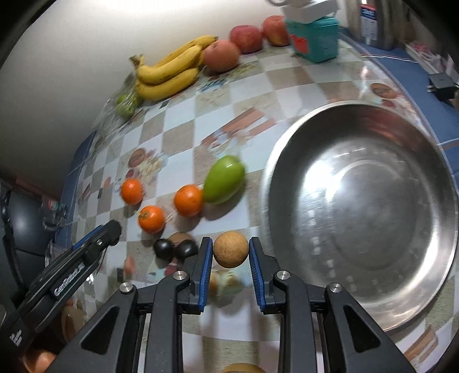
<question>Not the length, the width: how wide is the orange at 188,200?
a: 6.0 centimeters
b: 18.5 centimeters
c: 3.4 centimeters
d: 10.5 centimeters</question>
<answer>c</answer>
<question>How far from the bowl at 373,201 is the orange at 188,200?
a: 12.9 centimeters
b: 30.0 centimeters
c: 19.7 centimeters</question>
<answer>c</answer>
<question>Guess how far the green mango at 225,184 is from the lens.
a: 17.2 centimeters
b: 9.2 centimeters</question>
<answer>a</answer>
